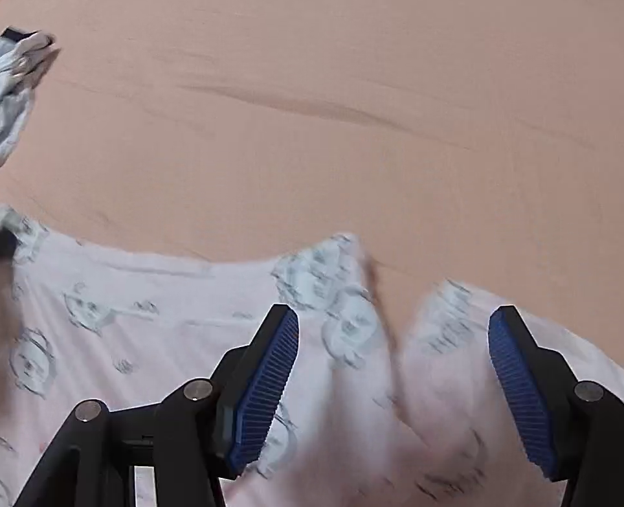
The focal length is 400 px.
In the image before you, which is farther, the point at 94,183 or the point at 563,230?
the point at 94,183

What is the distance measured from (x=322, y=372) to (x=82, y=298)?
0.16 metres

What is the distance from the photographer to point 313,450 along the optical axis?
16.8 centimetres

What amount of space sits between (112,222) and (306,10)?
0.26m

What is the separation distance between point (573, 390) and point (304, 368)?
0.13 metres

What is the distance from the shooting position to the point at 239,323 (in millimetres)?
205

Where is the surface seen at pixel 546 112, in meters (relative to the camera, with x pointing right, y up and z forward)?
(0.171, 0.103, 0.244)

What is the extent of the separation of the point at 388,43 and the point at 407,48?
0.02 metres

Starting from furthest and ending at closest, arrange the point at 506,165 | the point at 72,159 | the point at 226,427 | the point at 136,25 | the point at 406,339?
the point at 136,25 → the point at 72,159 → the point at 506,165 → the point at 406,339 → the point at 226,427

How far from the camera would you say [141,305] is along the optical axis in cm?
21.6

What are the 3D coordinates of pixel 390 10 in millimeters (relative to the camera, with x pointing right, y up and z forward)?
(65, 225, 316)

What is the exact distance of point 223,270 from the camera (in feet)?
0.72

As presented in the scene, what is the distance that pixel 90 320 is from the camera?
215mm

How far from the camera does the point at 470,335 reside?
18.1cm

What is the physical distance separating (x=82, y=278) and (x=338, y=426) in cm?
18.0

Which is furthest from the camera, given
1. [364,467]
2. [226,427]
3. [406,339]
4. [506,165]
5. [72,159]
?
[72,159]

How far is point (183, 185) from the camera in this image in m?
0.25

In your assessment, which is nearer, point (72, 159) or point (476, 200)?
point (476, 200)

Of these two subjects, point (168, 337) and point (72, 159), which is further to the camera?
point (72, 159)

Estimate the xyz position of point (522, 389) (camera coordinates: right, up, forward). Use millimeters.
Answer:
(49, -34, 82)

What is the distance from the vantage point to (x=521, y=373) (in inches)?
3.30

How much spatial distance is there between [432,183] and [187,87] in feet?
0.69

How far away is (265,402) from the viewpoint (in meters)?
0.10
